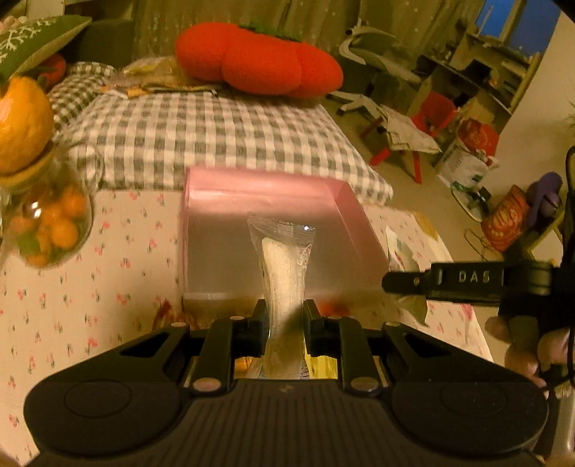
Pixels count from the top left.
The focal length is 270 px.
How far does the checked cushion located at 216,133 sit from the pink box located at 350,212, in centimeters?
~24.3 cm
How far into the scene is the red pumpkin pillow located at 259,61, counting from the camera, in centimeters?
~37.4 cm
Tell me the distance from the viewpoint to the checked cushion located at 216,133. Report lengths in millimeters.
~372 mm
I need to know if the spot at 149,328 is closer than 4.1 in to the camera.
no
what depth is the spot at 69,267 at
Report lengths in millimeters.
~247 mm
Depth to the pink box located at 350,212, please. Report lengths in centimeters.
~41.3 cm
